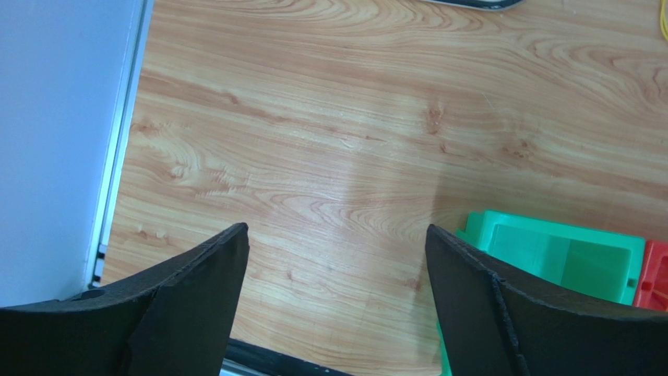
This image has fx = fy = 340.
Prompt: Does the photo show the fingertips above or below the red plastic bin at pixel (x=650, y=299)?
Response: above

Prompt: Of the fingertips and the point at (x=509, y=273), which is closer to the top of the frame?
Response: the fingertips

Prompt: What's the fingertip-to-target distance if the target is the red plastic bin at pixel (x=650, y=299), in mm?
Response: 264 mm

